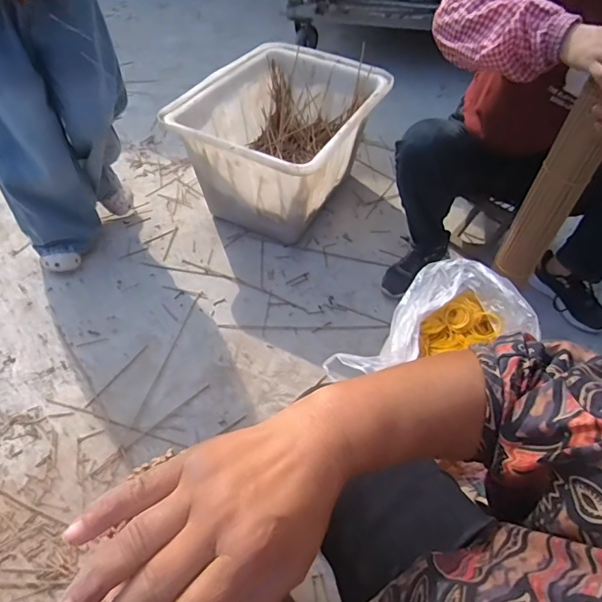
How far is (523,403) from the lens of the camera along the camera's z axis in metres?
0.29

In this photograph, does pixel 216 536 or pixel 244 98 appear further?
pixel 244 98

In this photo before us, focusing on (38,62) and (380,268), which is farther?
(380,268)

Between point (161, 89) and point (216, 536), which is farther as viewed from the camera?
point (161, 89)

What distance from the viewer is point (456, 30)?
0.73 m

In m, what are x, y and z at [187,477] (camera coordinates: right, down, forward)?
(-0.057, 0.088, 0.239)

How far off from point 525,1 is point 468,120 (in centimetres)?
39.7

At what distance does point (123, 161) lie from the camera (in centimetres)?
146.9

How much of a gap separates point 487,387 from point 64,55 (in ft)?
3.33

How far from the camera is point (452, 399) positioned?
12.01 inches

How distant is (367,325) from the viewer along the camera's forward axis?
1.12 metres

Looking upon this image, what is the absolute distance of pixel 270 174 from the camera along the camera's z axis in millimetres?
1098

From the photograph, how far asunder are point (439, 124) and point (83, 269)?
3.044 ft

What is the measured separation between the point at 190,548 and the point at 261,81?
139.4 centimetres

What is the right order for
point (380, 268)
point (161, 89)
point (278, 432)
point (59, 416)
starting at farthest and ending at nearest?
point (161, 89) → point (380, 268) → point (59, 416) → point (278, 432)

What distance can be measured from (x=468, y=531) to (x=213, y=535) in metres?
0.35

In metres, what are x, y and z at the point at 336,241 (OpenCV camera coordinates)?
(0.103, -0.171, 1.298)

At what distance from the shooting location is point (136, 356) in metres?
1.06

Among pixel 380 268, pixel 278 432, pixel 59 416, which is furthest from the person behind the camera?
pixel 380 268

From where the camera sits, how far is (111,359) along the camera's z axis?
105.3 centimetres

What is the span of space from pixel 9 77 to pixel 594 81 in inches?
40.82

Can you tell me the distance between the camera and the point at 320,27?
7.183 feet

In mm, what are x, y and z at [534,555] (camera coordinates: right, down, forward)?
(134, 145, 263)
